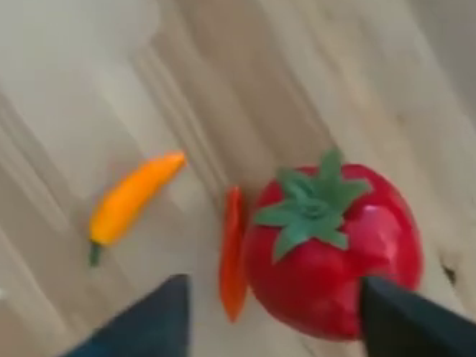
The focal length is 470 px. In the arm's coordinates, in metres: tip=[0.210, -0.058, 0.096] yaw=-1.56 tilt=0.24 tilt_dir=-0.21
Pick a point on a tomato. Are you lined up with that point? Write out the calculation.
Tomato: at (331, 232)
Going straight down, the gripper lands at: (259, 247)
Error right in the image ≈ 0.022 m
Error up in the image ≈ 0.008 m
Image right, in the arm's axes = (cos(yaw), sin(yaw)) = (cos(-1.56), sin(-1.56)) = (0.011, -1.000)
Image up, in the arm's axes = (-sin(yaw), cos(yaw)) = (1.000, 0.011)
Move = error right × image right + error up × image up = 0.022 × (0.011, -1.000) + 0.008 × (1.000, 0.011) = (0.008, -0.022) m
Goal = tip + move = (0.210, -0.058) + (0.008, -0.022) = (0.218, -0.080) m
Distance to move = √(0.008² + (-0.022)²) = 0.023 m
Lined up (within 0.02 m)? 0.023 ≥ 0.02, so no
